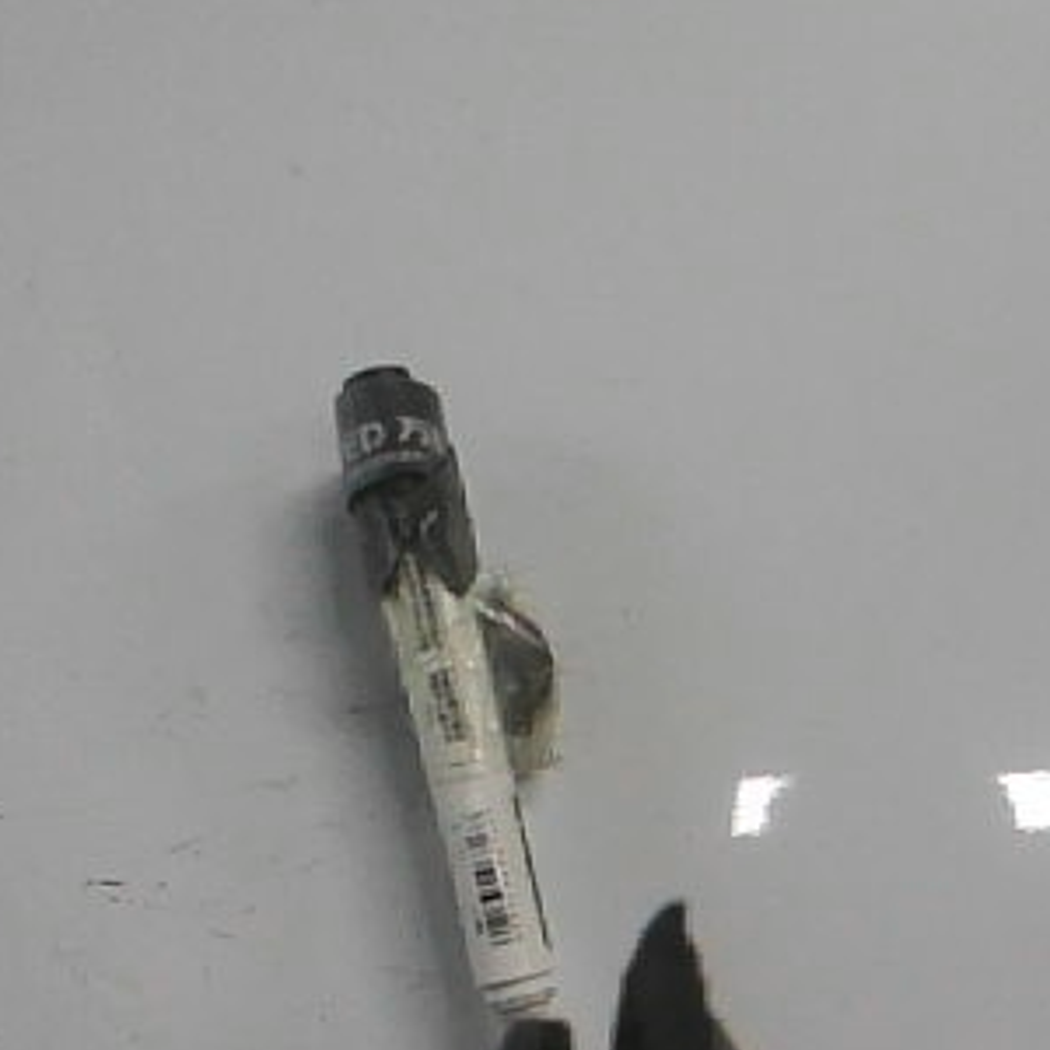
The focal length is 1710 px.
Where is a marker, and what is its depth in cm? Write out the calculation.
Position in the image: (397, 460)
Edge pixels: (406, 701), (495, 682)
Span in the image = sqrt((495 - 406)^2 + (701 - 682)^2) = 91 px
Real span: about 1.6 cm
Distance = focal length * real span / span in the image = 1710 * 1.6 / 91 = 30.1 cm
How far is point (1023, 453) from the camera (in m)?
0.33
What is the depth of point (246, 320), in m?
0.34
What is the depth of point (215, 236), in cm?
33.7
